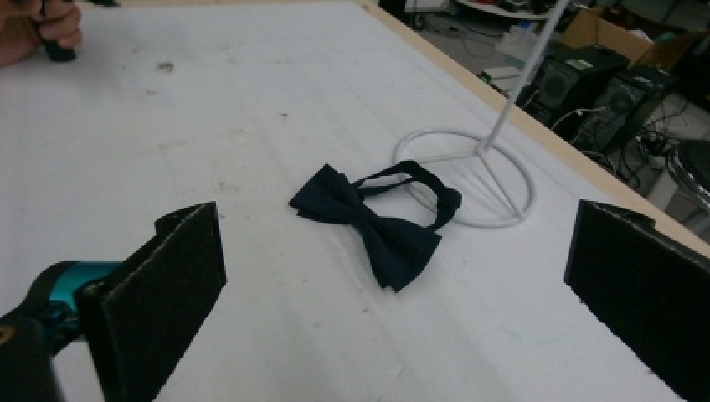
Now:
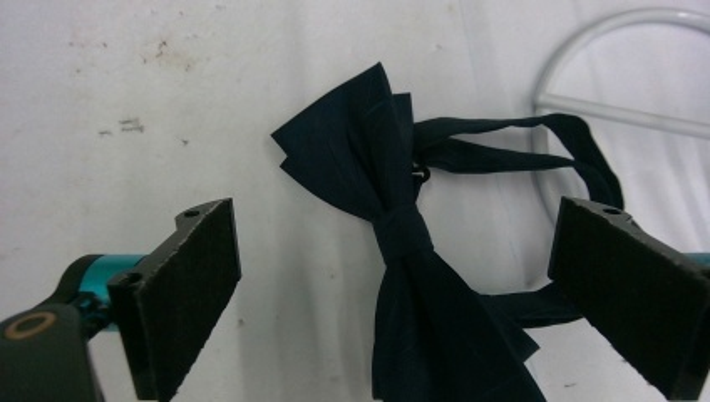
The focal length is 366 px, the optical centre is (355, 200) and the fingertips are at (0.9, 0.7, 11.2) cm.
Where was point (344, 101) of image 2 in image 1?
[317, 181]
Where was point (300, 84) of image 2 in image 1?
[291, 183]
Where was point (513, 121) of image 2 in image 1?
[388, 172]
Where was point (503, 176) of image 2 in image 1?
[392, 191]
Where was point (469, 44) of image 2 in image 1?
[358, 155]
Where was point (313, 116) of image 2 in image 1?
[305, 191]
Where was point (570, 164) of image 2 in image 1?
[416, 177]
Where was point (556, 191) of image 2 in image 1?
[418, 192]
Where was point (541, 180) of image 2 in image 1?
[410, 190]
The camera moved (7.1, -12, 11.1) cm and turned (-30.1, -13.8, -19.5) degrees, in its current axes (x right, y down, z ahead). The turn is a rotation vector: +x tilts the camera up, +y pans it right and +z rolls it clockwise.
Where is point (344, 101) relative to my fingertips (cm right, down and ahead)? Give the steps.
In image 1: (317, 181)
Lens distortion: small
With the camera's turn undone = (317, 181) rotated by (30.1, 13.8, 19.5) degrees = (456, -34)
Disparity in y = -34 − 101 = -135 px
Pixels from centre = -34 − 200 = -234 px
Depth = (focal length × move down − pixels from centre × move ahead) / disparity = (366 × (-12) − (-234) × 11.1) / (-135) = (-4392 − (-2597.4)) / (-135) = -1794.6 / (-135) = 13.3 cm
Right of the camera = (x − centre x) × depth / focal length = (344 − 355) × 13.3 / 366 = -0.4 cm
Down from the camera = (y − centre y) × depth / focal length = (101 − 200) × 13.3 / 366 = -3.6 cm
Offset = (right, down, depth) − fingertips = (-0.4, -3.6, 13.3) − (0.9, 0.7, 11.2) = (-1.3, -4.3, 2.1) cm
Between the fingers? no
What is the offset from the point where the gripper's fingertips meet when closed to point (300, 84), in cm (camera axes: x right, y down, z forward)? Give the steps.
In image 1: (291, 183)
Lens distortion: small
With the camera's turn undone = (291, 183) rotated by (30.1, 13.8, 19.5) degrees = (425, -40)
Disparity in x = 425 − 300 = 125 px
Pixels from centre = 425 − 355 = 70 px
Depth = (focal length × move right − pixels from centre × move ahead) / disparity = (366 × 7.1 − 70 × 11.1) / 125 = (2598.6 − 777) / 125 = 1821.6 / 125 = 14.6 cm
Right of the camera = (x − centre x) × depth / focal length = (300 − 355) × 14.6 / 366 = -2.2 cm
Down from the camera = (y − centre y) × depth / focal length = (84 − 200) × 14.6 / 366 = -4.6 cm
Offset = (right, down, depth) − fingertips = (-2.2, -4.6, 14.6) − (0.9, 0.7, 11.2) = (-3.1, -5.3, 3.4) cm
Between the fingers? no
